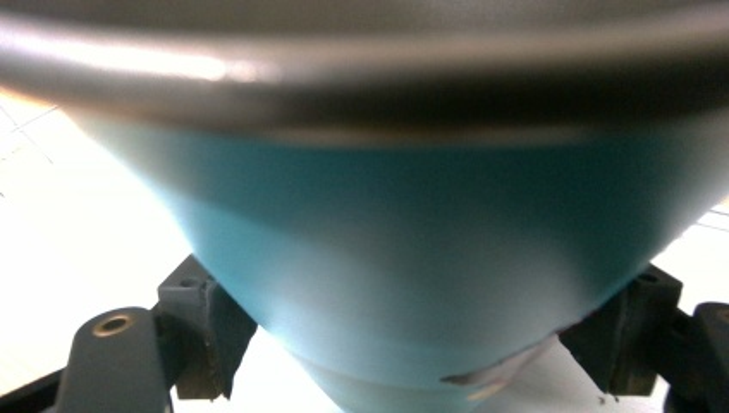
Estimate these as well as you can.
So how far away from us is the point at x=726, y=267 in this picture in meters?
0.156 meters.
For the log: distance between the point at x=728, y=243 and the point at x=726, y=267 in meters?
0.015 meters.
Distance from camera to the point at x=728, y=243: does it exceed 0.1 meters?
Yes.
